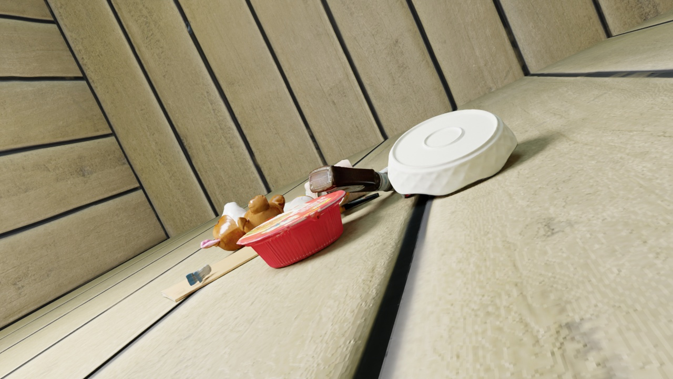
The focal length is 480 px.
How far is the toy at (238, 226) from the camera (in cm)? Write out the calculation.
Edge pixels: (201, 247), (284, 197)
Physical size ≈ 22.9 cm
Size in the image = √((284 - 201)² + (247 - 197)²) = 97 px
Distance from the camera = focal length × physical size / size in the image = 480 × 22.9 / 97 = 113.3 cm
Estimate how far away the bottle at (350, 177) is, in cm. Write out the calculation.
Edge pixels: (308, 180), (388, 178)
Physical size ≈ 14.8 cm
Size in the image = √((388 - 308)² + (180 - 178)²) = 80 px
Distance from the camera = focal length × physical size / size in the image = 480 × 14.8 / 80 = 88.8 cm
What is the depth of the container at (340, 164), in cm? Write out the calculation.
Edge pixels: (304, 188), (352, 165)
Physical size ≈ 12.3 cm
Size in the image = √((352 - 304)² + (188 - 165)²) = 53 px
Distance from the camera = focal length × physical size / size in the image = 480 × 12.3 / 53 = 111.4 cm
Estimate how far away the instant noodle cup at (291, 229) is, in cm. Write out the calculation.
Edge pixels: (237, 243), (345, 194)
Physical size ≈ 19.3 cm
Size in the image = √((345 - 237)² + (243 - 194)²) = 119 px
Distance from the camera = focal length × physical size / size in the image = 480 × 19.3 / 119 = 77.8 cm
